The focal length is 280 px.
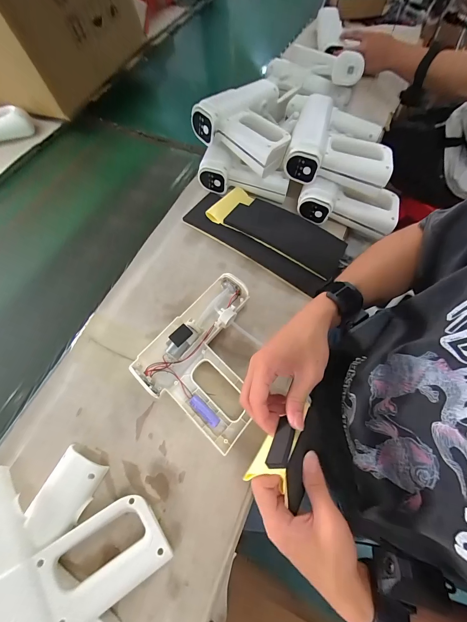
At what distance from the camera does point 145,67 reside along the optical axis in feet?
2.726

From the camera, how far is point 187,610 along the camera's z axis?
1.017 ft

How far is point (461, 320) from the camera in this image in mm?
242

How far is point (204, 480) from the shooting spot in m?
0.365

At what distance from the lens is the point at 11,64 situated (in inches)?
22.56

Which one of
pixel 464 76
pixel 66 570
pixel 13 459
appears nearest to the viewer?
pixel 66 570

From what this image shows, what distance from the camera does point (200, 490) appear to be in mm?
361

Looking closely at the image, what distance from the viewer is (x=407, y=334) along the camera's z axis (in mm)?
383

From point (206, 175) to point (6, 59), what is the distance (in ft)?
1.586

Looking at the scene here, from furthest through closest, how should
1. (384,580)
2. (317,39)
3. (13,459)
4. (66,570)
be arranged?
(317,39) → (13,459) → (66,570) → (384,580)

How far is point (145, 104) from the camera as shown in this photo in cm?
94.8

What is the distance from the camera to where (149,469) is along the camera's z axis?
1.210 ft

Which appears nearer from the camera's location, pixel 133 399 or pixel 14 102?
pixel 133 399

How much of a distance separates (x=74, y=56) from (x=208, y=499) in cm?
91.2

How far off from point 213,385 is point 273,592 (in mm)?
342

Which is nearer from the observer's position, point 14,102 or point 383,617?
point 383,617

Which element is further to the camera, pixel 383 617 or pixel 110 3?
pixel 110 3

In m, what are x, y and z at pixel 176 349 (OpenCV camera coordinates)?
(-0.082, 0.056, 0.398)

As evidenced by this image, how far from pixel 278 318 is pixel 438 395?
0.232 metres

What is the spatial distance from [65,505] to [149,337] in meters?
0.231

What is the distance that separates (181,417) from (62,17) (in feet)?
2.661

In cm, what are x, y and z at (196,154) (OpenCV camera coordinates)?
(-8.5, -36.6, 64.3)

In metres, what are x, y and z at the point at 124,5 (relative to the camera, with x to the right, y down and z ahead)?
(-0.258, -0.726, 0.653)
